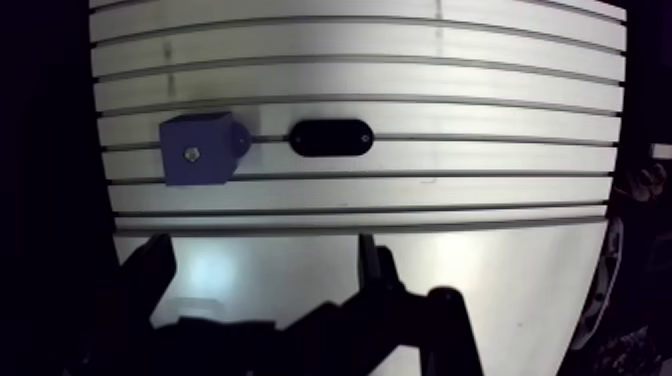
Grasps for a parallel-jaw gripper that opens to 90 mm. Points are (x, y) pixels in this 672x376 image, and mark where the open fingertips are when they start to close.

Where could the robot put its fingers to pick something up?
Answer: [[330, 111], [331, 165]]

